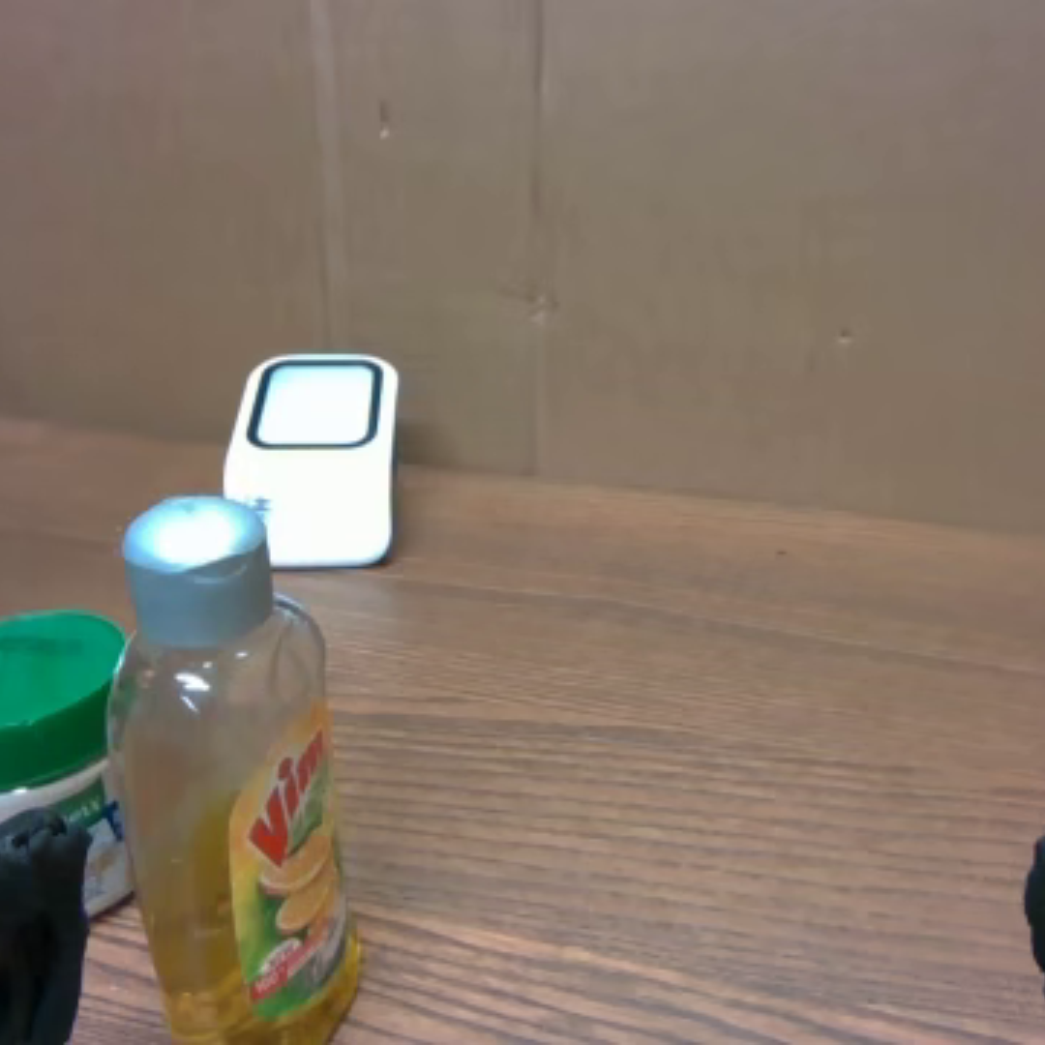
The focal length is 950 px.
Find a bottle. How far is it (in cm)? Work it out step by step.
Pixel: (219, 727)
Edges: (113, 787), (332, 760)
Apparent size = sqrt((332 - 113)**2 + (787 - 760)**2) = 221 px
True size ~ 5.1 cm
Distance = focal length * true size / apparent size = 950 * 5.1 / 221 = 21.9 cm
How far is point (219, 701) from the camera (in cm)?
21.4
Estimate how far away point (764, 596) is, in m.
0.513
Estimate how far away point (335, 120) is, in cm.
59.0
